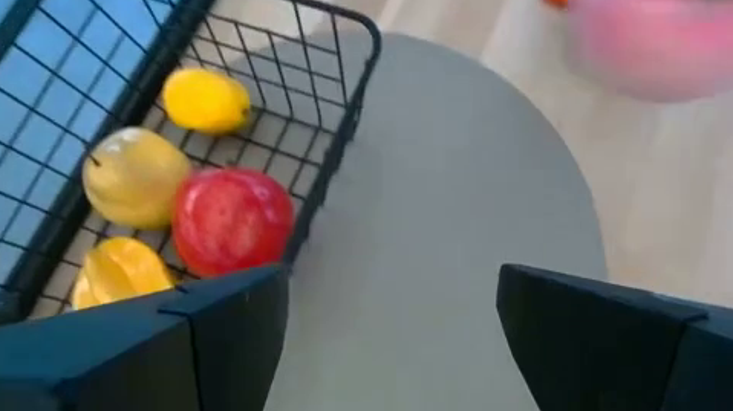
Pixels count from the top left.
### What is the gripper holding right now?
Nothing, it looks empty.

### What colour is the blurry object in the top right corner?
It is mostly pink.

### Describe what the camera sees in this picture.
A dark wire basket holding several fruit-like items sits at the upper left, partly over a round grey surface. Two dark gripper fingers reach in from the bottom corners. A blurry pink object is at the top right on a light wood-look surface.

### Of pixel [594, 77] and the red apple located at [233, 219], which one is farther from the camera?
pixel [594, 77]

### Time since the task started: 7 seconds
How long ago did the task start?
7 seconds ago

